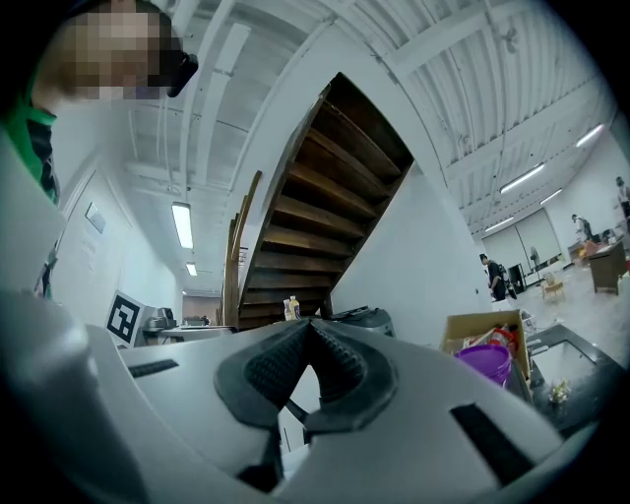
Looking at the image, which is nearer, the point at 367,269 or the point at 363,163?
the point at 363,163

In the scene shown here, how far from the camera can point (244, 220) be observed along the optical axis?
1.512 m

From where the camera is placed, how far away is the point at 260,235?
115.8 centimetres

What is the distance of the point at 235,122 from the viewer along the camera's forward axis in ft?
3.287

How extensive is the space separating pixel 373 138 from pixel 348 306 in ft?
6.532

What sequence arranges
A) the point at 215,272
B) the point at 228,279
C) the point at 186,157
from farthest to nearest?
the point at 215,272 → the point at 228,279 → the point at 186,157

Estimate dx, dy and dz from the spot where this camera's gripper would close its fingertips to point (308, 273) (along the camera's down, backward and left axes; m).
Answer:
(0.274, -1.901, 0.050)

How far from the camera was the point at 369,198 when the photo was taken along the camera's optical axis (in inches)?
63.98

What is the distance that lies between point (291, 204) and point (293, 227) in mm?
257

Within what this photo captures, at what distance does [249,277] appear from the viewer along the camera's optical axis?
138.8 centimetres

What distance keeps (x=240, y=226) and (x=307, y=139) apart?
112.2 cm

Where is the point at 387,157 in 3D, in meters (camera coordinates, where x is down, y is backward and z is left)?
(-0.923, -1.277, -0.753)

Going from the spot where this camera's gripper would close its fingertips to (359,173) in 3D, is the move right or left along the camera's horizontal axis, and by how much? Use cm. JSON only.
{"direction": "right", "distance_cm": 44.2}

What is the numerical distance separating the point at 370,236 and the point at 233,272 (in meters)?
1.750

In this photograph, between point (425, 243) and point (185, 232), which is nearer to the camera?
point (425, 243)

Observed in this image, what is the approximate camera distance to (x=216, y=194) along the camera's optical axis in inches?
66.53

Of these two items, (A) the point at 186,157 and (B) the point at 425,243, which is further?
(B) the point at 425,243

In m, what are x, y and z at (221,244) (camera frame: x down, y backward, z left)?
(-0.096, -2.852, 1.908)

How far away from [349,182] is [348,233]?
1.916ft

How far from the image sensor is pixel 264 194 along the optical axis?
1529 millimetres

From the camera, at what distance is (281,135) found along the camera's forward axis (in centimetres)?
96.4

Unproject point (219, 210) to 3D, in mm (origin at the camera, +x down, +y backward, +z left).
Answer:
(-579, -1961, 1389)

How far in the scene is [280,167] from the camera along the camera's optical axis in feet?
3.288

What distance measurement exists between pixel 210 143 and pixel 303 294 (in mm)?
2042

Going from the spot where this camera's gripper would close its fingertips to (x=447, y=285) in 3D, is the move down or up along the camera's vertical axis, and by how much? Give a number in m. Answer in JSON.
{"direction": "down", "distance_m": 0.294}

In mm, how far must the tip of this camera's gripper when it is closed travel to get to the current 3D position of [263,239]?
1185

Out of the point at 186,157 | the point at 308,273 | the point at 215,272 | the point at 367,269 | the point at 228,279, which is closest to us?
the point at 186,157
